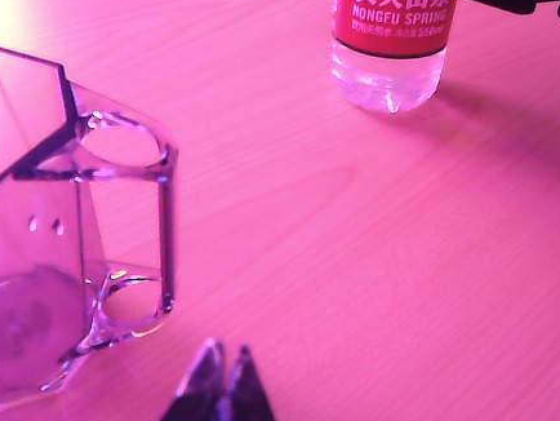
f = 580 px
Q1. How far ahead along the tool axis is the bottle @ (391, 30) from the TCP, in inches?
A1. about 9.0 in

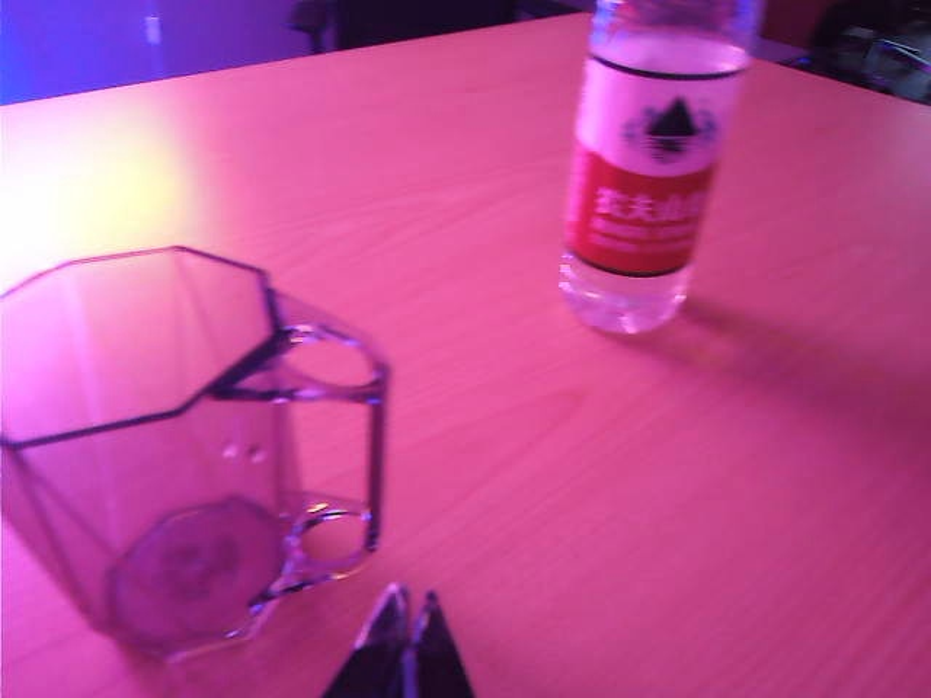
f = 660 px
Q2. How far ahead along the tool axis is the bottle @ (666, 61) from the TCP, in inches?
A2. about 8.3 in

